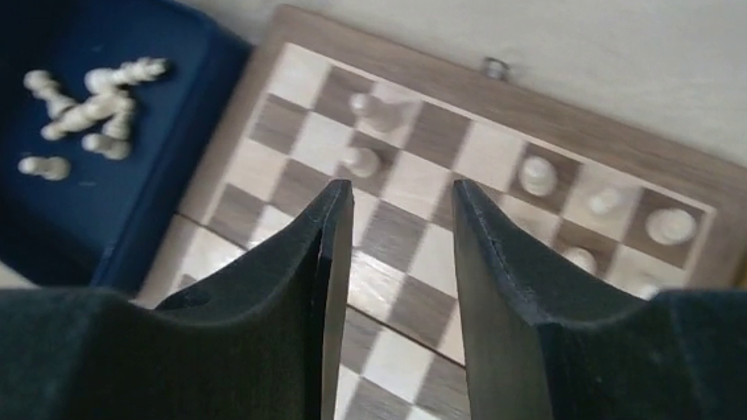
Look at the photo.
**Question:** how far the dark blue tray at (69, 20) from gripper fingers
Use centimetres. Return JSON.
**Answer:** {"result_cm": 39.2}

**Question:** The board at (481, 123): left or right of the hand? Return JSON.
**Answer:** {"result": "right"}

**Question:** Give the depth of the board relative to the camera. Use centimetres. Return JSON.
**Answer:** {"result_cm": 31.0}

